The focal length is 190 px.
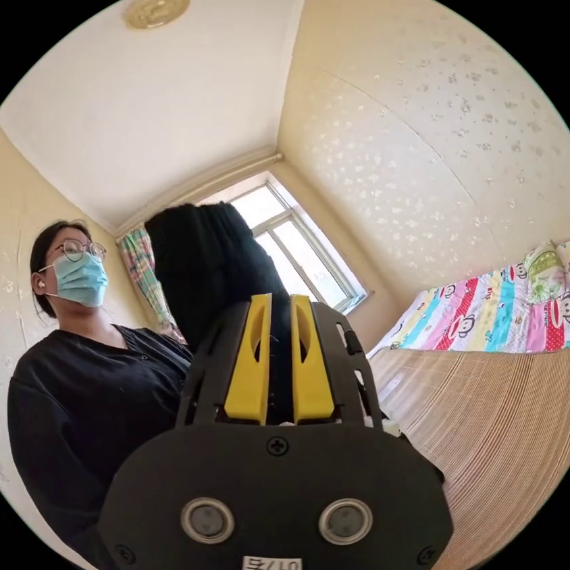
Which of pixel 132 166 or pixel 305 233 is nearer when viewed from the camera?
pixel 132 166

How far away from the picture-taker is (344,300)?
2.222 m

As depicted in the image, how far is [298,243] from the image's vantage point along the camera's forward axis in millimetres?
2437

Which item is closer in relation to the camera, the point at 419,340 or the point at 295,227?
the point at 419,340

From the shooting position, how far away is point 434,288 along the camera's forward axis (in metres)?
1.490

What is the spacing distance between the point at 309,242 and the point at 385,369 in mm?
1787

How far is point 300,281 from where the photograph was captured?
89.96 inches

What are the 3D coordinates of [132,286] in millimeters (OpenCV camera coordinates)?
(-1832, -11, 1826)

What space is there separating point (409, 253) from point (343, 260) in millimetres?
755

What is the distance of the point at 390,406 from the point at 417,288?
141.5 centimetres

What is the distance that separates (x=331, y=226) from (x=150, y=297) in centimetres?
222.8

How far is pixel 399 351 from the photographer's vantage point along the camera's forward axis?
3.695 feet

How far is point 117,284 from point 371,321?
9.405 feet

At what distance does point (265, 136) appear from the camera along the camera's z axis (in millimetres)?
2117

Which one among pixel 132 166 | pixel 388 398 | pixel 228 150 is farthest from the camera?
pixel 228 150

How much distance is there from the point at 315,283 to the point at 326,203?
3.420ft

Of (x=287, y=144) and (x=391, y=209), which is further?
(x=287, y=144)

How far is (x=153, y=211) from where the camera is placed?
78.67 inches

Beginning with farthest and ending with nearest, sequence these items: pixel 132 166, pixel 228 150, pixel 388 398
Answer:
1. pixel 228 150
2. pixel 132 166
3. pixel 388 398

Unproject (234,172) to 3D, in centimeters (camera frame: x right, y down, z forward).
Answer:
(-65.2, -150.2, 221.6)

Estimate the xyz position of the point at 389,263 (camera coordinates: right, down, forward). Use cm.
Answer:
(116.0, -25.7, 191.7)

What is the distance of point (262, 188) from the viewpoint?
101.97 inches

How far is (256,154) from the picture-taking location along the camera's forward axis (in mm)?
2316
